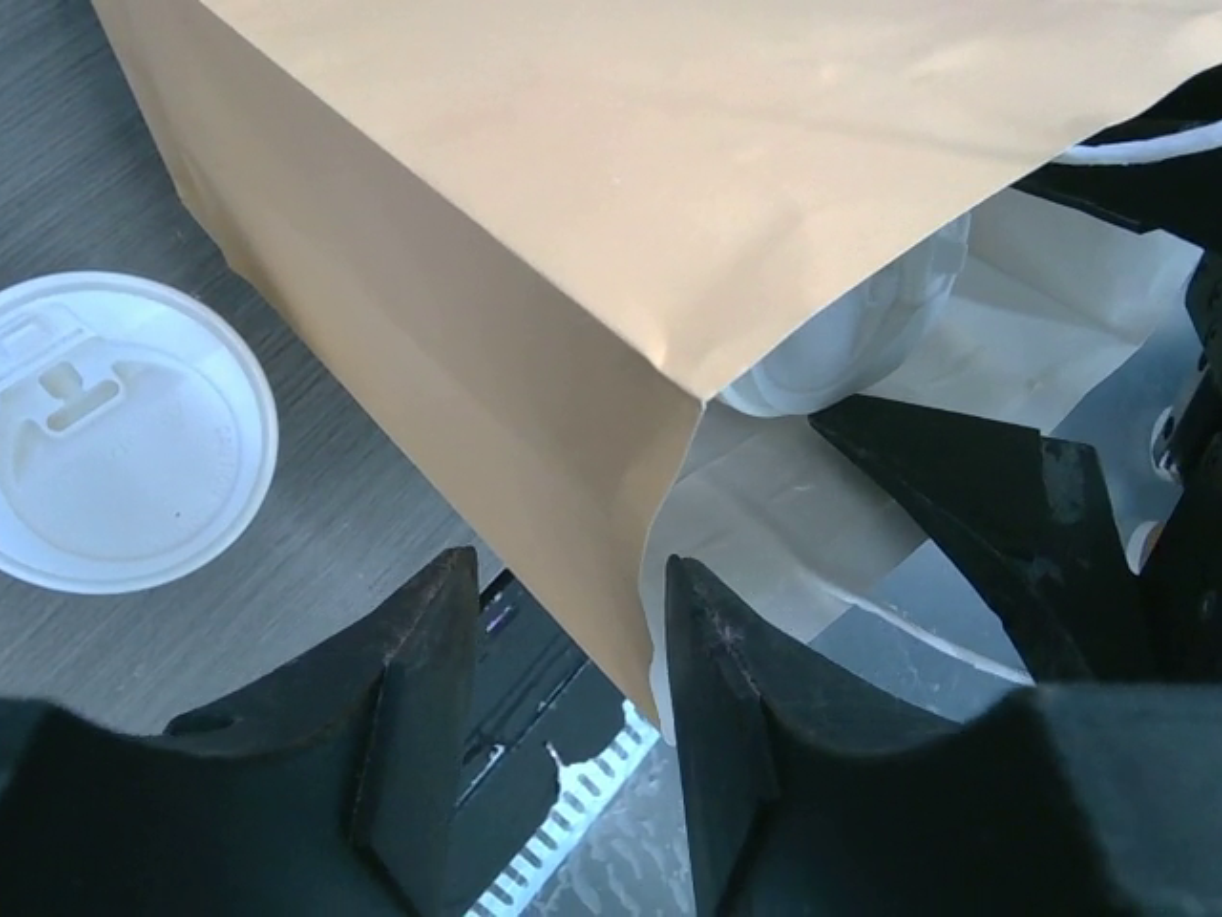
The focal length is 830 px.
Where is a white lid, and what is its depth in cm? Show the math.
Pixel: (90, 411)
Endpoints: (93, 274), (93, 593)
Size in the image = 593 - 274 = 319 px
Physical size: about 8.7 cm
Distance from the camera = focal length * physical size / size in the image = 830 * 8.7 / 319 = 22.6 cm
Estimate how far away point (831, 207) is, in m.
0.100
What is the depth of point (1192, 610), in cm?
15.6
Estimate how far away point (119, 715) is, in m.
0.314
